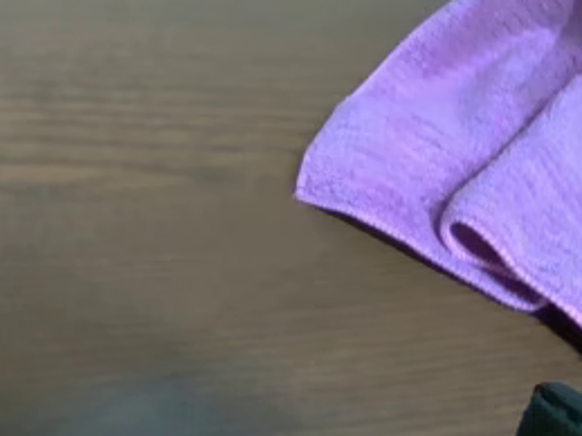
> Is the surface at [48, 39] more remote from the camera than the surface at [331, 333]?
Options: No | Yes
Yes
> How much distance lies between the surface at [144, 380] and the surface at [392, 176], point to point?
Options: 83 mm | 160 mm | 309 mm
160 mm
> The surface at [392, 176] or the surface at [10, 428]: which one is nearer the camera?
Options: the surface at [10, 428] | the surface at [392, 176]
the surface at [10, 428]
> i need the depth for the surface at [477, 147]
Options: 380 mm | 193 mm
380 mm
